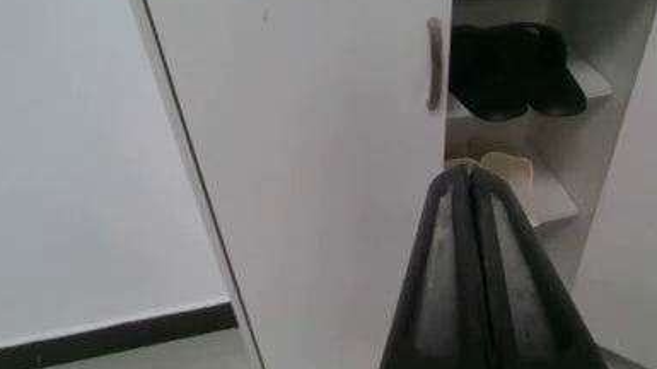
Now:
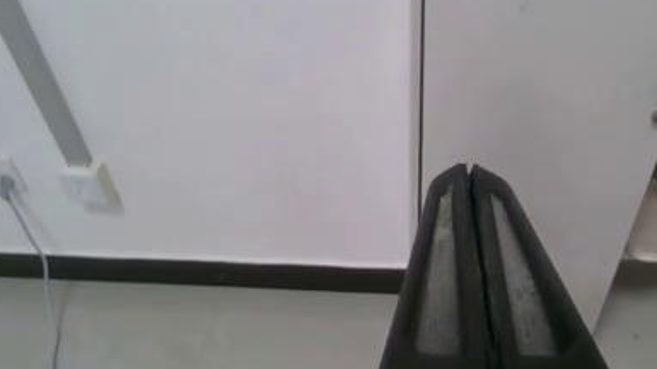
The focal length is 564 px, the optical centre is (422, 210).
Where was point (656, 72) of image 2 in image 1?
[417, 61]
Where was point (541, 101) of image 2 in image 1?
[313, 108]
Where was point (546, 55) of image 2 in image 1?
[304, 62]
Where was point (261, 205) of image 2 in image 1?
[67, 268]
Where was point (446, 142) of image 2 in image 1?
[226, 167]
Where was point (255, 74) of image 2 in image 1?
[15, 127]
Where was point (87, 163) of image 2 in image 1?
out of view
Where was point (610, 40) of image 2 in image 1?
[363, 37]
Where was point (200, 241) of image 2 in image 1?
[2, 324]
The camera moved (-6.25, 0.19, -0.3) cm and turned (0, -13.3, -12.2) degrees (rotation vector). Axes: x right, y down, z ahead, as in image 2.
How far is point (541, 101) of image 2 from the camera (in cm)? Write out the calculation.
Match in image 1: (313, 108)
Lens distortion: small
Corrected for the turn = (313, 108) rotated by (0, 13.3, 12.2) degrees = (468, 103)
Shift in x = 468 - 541 = -73 px
Pixels from centre = 468 - 422 = 46 px
Depth = (focal length * move right - pixels from centre * move ahead) / shift = (564 * (-6.25) - 46 * (-0.3)) / (-73) = (-3525 - (-13.8)) / (-73) = -3511.2 / (-73) = 48.1 cm
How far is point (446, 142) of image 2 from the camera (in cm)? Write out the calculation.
Match in image 1: (226, 167)
Lens distortion: small
Corrected for the turn = (226, 167) rotated by (0, 13.3, 12.2) degrees = (376, 144)
Shift in x = 376 - 446 = -70 px
Pixels from centre = 376 - 422 = -46 px
Depth = (focal length * move right - pixels from centre * move ahead) / shift = (564 * (-6.25) - (-46) * (-0.3)) / (-70) = (-3525 - 13.8) / (-70) = -3538.8 / (-70) = 50.6 cm
